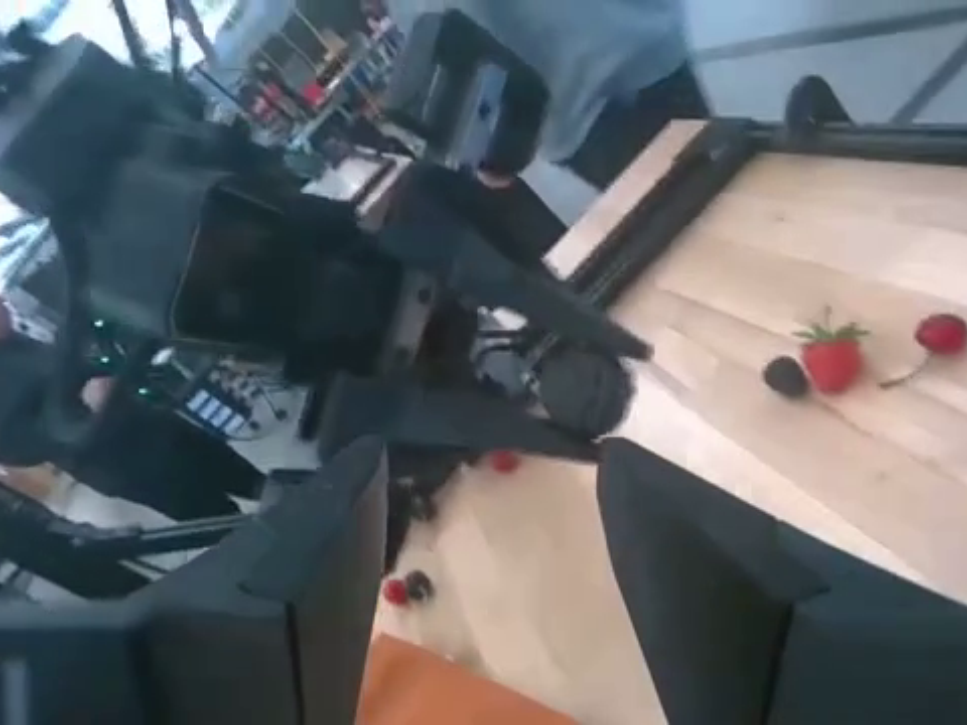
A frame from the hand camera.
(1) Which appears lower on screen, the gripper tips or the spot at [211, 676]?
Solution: The spot at [211, 676] is lower in the photo.
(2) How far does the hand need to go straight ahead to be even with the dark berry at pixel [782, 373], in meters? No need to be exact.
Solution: 0.30 meters forward.
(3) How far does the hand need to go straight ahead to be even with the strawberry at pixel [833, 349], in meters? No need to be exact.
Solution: 0.28 meters forward.
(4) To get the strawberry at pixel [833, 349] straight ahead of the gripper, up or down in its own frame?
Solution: The gripper should go down.
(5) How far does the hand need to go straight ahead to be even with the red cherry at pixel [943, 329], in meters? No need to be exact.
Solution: 0.25 meters forward.
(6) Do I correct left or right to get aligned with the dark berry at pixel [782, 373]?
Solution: Right, no doubt.
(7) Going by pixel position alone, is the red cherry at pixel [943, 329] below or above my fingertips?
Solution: The red cherry at pixel [943, 329] appears above the fingertips in the photo.
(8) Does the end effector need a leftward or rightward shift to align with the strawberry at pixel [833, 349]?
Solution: From what I can see, right.
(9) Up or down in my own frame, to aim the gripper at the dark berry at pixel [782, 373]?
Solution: In the end effector's frame, the vertical direction toward the dark berry at pixel [782, 373] is down.
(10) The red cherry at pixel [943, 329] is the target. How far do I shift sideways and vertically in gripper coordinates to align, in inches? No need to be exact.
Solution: The gripper should go 10 inches to the right and 2 inches down.
